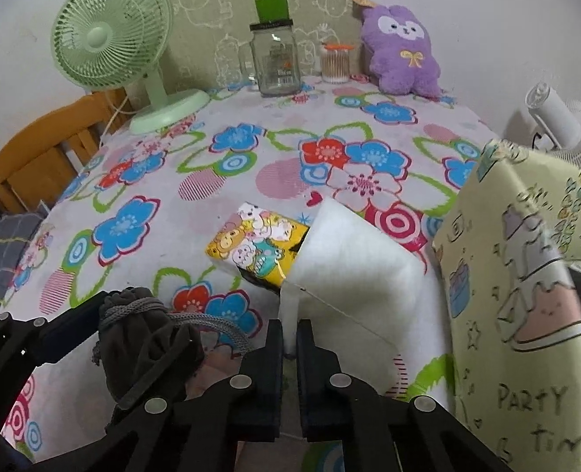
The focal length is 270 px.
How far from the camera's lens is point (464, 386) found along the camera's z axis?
9.8cm

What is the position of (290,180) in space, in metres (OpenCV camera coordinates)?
(0.000, -0.053, 0.254)

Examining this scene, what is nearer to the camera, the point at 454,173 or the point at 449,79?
the point at 454,173

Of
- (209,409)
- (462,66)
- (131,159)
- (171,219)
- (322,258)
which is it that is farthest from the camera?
(462,66)

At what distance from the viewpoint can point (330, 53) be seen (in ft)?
1.371

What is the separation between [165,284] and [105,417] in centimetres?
11.3

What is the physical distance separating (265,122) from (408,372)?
0.340 metres

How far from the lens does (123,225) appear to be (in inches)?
9.64

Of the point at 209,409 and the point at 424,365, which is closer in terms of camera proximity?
the point at 209,409

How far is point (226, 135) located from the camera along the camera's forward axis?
0.340m

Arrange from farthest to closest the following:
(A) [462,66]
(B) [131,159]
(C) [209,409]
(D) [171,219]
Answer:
(A) [462,66], (B) [131,159], (D) [171,219], (C) [209,409]

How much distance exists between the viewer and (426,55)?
36.2 cm

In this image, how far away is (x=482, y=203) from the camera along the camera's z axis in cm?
10.5

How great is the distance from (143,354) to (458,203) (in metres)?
0.182

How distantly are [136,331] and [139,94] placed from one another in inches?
25.40

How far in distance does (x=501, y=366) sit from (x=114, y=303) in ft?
0.583

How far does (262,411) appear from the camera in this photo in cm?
6.5

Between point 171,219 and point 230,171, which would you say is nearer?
point 171,219

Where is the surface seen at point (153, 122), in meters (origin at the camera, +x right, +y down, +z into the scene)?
(-0.243, -0.211, 0.414)

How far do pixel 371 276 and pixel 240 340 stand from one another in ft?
0.278

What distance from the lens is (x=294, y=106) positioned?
1.275 feet

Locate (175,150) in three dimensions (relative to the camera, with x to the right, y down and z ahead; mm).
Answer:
(-157, -120, 338)

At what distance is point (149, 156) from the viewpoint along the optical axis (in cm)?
34.2
